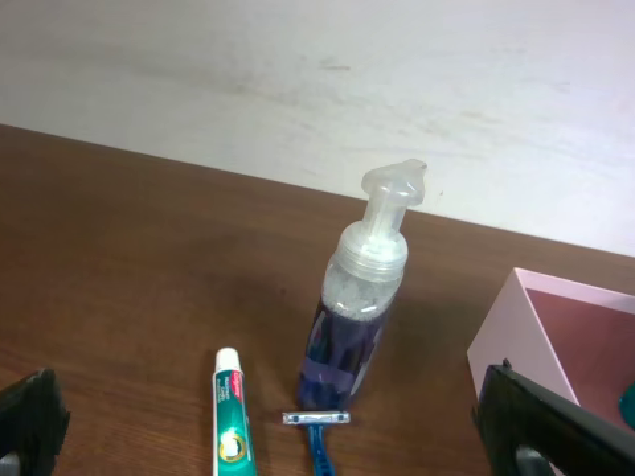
Prompt: Do you need to move left to be aligned with the toothpaste tube at <240, 447>?
Response: yep

Prompt: I need the approach-axis distance from the fingertips to the toothpaste tube at <240, 447>. Report lengths in centimeters.
Response: 9.9

Prompt: How much up-down offset separates the toothpaste tube at <240, 447> from the TCP's approach line in the tool frame, in centimeters? Positive means up.
Response: -14.6

